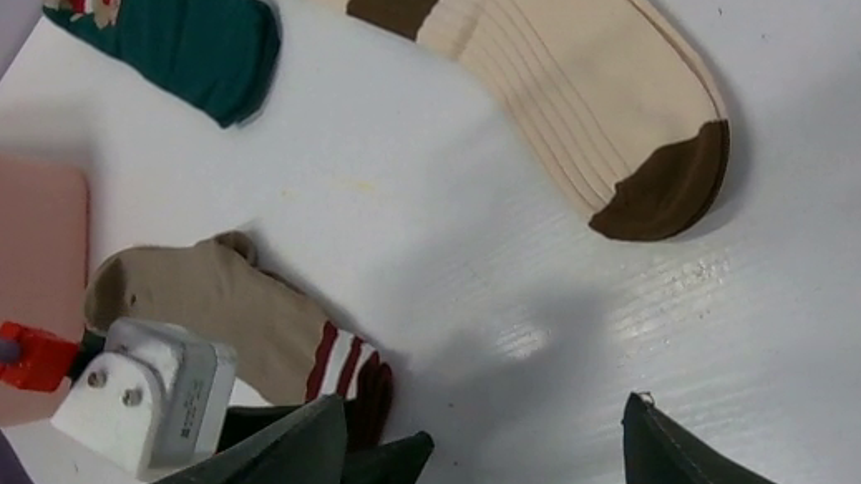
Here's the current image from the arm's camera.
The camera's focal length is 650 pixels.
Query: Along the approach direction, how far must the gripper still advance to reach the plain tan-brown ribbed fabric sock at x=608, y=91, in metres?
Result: 0.182
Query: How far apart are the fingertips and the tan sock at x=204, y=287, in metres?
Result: 0.371
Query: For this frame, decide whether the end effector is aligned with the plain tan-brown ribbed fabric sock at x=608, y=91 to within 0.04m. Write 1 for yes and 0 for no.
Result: 0
